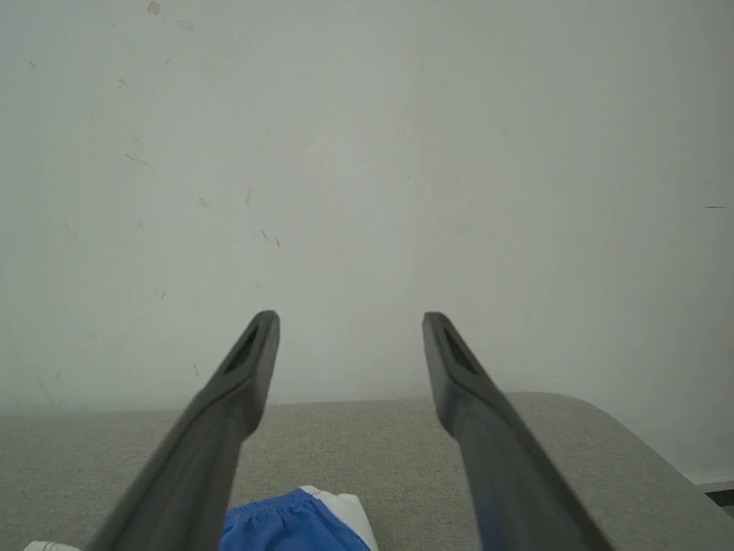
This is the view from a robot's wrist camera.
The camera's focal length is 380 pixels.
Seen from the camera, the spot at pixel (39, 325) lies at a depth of 54.9 cm.
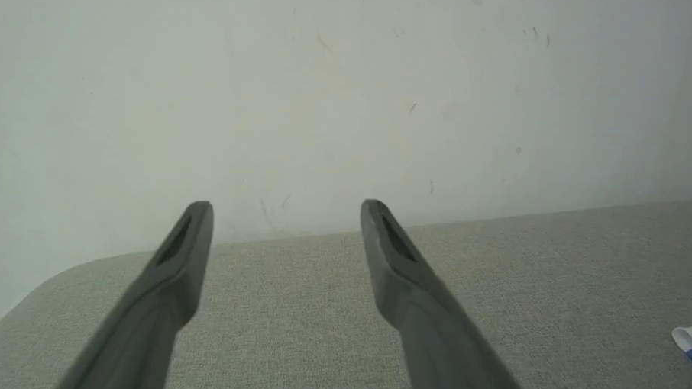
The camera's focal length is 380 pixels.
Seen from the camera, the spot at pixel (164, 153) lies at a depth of 54.1 cm.
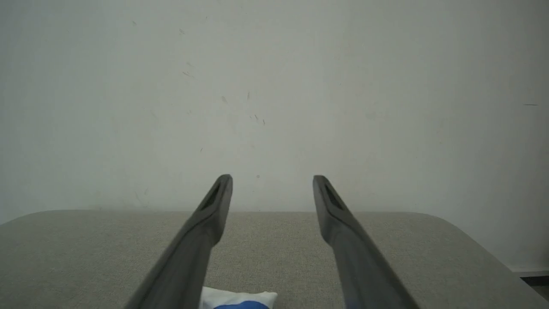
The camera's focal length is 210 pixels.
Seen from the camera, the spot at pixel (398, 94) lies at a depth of 47.8 cm.
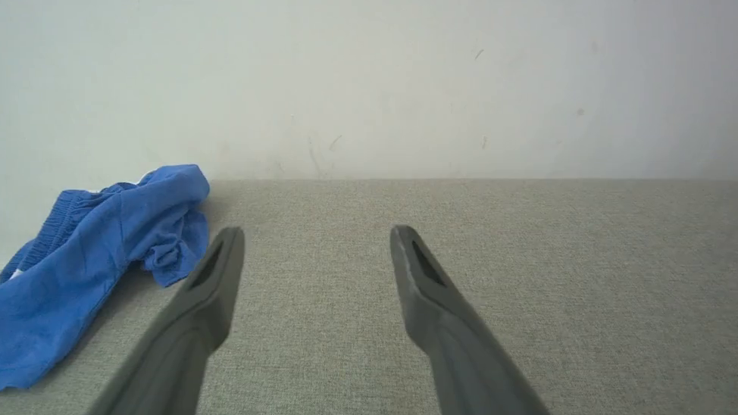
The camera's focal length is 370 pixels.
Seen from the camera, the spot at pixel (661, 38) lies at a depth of 48.4 cm.
